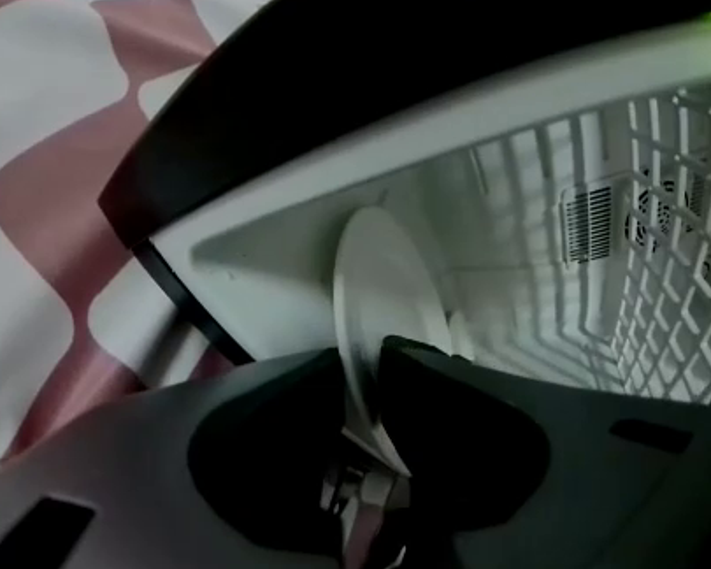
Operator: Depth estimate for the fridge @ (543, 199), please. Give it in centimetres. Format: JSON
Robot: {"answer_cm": 21.2}
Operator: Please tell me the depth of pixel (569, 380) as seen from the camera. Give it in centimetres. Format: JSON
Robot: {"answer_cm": 28.6}
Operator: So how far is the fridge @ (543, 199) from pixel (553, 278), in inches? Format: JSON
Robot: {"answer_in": 4.2}
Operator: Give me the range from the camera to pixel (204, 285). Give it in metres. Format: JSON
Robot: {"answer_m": 0.079}
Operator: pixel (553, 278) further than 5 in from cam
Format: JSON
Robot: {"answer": true}
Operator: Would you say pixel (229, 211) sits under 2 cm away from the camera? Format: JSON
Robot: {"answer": false}
